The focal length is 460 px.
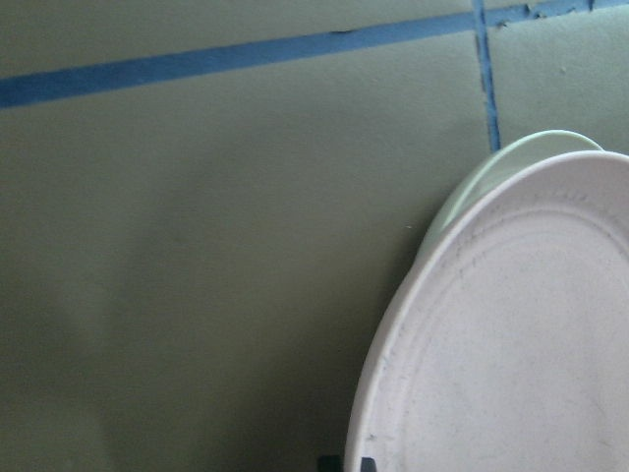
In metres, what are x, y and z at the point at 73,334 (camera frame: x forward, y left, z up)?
(0.167, 0.088, -0.035)

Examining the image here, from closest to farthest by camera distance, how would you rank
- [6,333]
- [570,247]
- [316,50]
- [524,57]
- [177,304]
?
[6,333], [177,304], [316,50], [570,247], [524,57]

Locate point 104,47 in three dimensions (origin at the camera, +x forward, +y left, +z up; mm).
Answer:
(165, 76, 69)

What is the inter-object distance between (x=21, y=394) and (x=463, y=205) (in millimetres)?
205

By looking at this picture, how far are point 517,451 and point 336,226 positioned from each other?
0.442 feet

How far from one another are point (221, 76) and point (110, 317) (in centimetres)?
10.5

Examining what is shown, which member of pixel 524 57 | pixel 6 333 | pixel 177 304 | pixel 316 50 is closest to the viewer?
pixel 6 333

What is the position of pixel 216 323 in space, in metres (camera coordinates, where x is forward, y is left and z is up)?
(0.195, 0.042, -0.036)

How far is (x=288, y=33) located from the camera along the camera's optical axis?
0.202 metres

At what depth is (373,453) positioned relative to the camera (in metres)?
0.189

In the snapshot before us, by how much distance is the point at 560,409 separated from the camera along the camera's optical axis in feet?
0.744

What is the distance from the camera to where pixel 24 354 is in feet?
0.524

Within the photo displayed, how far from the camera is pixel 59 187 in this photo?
16.1 centimetres

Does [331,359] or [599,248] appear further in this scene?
[599,248]

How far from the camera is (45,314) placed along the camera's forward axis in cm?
16.2

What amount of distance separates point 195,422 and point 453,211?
155 millimetres

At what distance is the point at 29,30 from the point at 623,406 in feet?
1.056

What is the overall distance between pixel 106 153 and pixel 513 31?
24.7cm

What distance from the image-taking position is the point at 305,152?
211 mm

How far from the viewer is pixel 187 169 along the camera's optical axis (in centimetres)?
18.4

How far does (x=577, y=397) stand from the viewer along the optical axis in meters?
0.233

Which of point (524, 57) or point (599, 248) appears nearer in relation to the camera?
point (599, 248)

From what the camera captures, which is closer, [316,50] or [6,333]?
[6,333]
